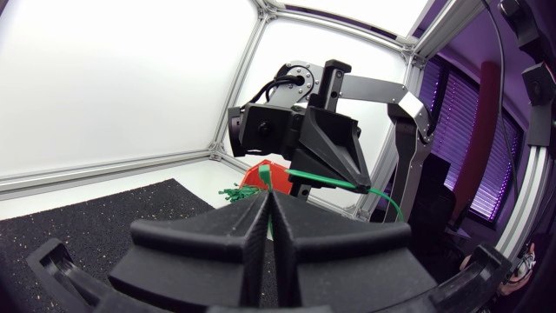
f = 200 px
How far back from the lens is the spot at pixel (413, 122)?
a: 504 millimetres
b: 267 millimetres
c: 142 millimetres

b

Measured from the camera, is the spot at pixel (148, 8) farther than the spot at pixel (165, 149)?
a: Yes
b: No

b

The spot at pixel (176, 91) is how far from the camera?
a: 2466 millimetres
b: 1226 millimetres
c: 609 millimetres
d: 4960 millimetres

c

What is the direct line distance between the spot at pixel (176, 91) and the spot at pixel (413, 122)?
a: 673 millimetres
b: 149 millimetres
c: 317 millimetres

a

